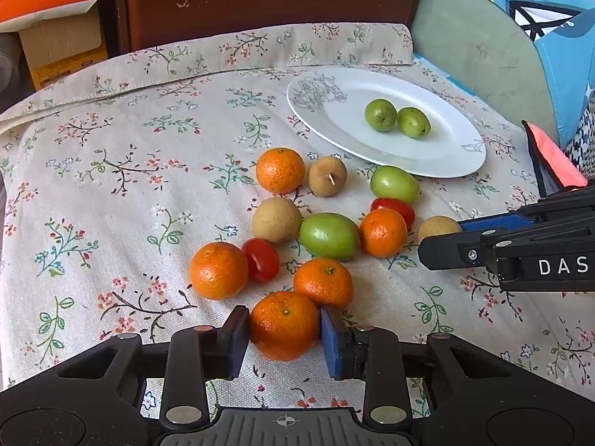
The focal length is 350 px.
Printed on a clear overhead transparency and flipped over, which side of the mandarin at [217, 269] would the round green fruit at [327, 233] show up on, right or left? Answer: left
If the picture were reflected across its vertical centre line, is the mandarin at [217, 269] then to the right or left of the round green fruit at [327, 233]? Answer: right
